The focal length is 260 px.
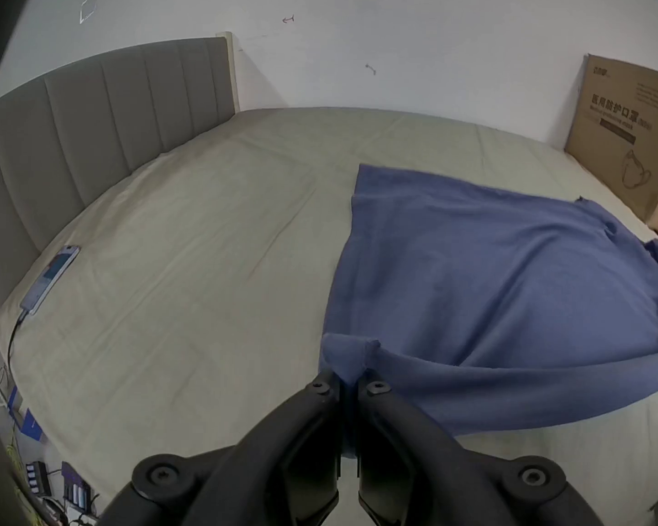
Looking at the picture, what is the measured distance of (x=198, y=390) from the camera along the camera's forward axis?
0.558ft

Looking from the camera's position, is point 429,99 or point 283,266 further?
point 429,99

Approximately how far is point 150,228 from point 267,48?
3.138ft

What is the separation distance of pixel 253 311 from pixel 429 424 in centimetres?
19.2

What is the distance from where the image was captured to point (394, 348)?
185 millimetres

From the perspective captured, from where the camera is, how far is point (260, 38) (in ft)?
2.562

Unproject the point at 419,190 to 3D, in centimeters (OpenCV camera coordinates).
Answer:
(13.4, -10.9, 36.0)

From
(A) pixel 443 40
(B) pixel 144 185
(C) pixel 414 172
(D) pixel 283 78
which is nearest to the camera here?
(C) pixel 414 172

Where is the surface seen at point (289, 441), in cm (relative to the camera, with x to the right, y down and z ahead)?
(-1.2, 4.9, 6.0)

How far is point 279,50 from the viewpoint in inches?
31.98

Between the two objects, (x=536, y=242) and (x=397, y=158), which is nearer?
(x=536, y=242)

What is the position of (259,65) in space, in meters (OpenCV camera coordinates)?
(-0.312, -0.834, 0.865)

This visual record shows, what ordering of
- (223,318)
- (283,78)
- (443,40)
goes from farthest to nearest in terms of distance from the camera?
(283,78) > (443,40) > (223,318)

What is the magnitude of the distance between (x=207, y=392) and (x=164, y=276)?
157mm

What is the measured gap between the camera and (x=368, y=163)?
465 millimetres

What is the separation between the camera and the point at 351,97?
2.985 ft

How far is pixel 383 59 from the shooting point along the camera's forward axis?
77.5 cm

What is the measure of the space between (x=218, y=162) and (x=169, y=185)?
0.393 feet

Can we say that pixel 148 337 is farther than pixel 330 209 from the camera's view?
No

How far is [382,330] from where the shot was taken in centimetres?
20.1

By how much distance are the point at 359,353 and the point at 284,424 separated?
0.057 meters

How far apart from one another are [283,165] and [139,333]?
1.230 feet

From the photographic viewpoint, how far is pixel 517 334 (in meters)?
0.179
